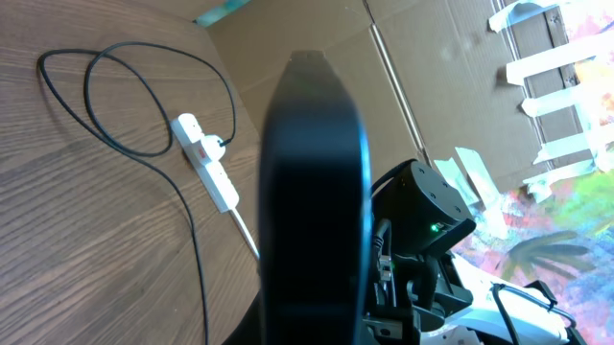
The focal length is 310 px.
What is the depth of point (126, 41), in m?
0.562
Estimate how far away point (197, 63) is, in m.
0.787
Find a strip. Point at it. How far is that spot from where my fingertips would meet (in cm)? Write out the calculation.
Where the fingertips would meet: at (304, 283), depth ≈ 9.5 cm
Strip: at (451, 172), depth ≈ 93.4 cm
Ahead = object depth - fingertip depth = 93.4 - 9.5 = 83.9 cm
Right of the fingertips ≈ 43.2 cm
Down from the fingertips ≈ -3.7 cm
Straight-line distance = √(ahead² + right² + down²) = √(83.9² + 43.2² + (-3.7)²) = 94.4 cm
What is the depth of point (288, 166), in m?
0.048
